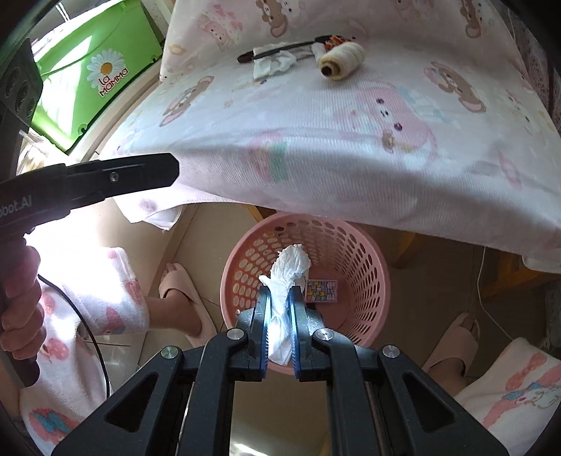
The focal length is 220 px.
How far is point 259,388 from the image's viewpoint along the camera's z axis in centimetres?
43.2

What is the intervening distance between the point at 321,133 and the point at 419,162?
54 millimetres

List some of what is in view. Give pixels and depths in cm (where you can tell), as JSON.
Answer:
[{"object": "crumpled white tissue", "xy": [288, 270], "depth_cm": 15.1}, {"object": "small patterned wrapper", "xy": [321, 290], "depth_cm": 45.9}, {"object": "green bin", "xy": [87, 70]}]

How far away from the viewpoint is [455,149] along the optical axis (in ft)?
0.27

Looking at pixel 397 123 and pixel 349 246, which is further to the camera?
pixel 349 246

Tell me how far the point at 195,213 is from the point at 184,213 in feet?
0.14

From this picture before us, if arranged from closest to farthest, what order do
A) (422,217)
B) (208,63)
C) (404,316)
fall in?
1. (422,217)
2. (208,63)
3. (404,316)

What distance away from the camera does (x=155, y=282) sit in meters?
0.57

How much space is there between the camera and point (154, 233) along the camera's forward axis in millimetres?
545

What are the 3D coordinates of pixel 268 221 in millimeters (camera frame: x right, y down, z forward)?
(-20, -24, 341)

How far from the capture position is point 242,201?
165 millimetres

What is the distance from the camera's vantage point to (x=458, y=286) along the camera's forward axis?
1.262ft

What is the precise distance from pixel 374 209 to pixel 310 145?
4.8cm

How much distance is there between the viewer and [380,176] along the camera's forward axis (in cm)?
9.2

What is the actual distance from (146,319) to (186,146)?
0.35 metres

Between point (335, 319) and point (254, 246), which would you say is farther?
point (335, 319)

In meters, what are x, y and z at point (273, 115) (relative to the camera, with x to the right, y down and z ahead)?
(-0.004, -0.077, 0.123)

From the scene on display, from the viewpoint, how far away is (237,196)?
0.496ft
